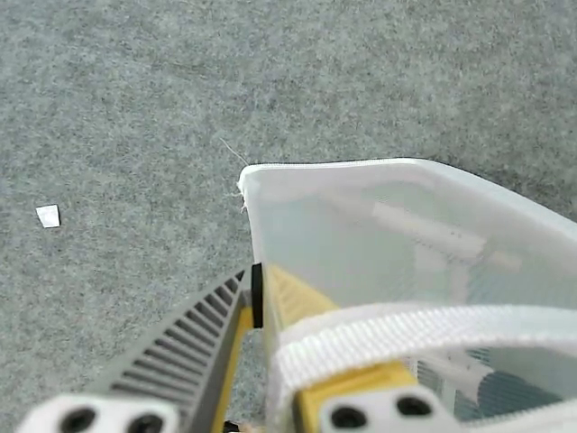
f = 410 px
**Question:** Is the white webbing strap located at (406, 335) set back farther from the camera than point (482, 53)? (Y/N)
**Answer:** N

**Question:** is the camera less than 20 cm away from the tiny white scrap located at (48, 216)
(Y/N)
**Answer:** N

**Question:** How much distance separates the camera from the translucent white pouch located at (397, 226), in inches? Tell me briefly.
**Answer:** Looking through the camera, the translucent white pouch located at (397, 226) is about 10.1 in away.

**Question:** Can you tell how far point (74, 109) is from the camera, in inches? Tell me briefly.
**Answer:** The range from the camera to point (74, 109) is 10.3 in.

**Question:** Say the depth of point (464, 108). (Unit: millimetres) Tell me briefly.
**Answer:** Point (464, 108) appears at a camera distance of 271 mm.

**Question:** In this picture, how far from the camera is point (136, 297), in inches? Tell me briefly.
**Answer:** The distance from the camera to point (136, 297) is 10.7 in.

